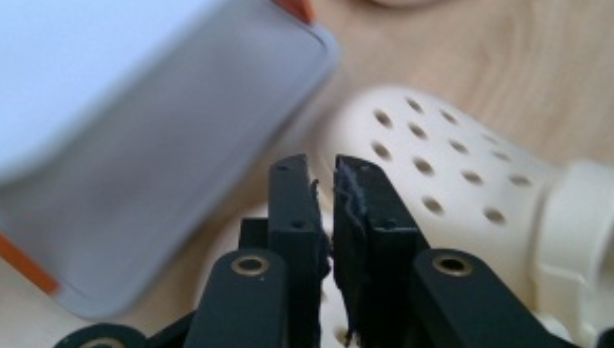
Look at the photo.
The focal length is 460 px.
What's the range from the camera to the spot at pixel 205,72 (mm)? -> Maybe 299 millimetres.
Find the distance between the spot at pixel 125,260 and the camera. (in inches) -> Roughly 9.3 inches.
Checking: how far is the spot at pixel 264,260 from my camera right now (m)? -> The spot at pixel 264,260 sits about 0.071 metres away.
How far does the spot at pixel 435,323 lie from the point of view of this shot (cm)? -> Somewhere near 6.4 centimetres.
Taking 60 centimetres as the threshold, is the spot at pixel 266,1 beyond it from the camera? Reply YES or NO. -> NO
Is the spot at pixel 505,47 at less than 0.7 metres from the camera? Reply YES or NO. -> YES
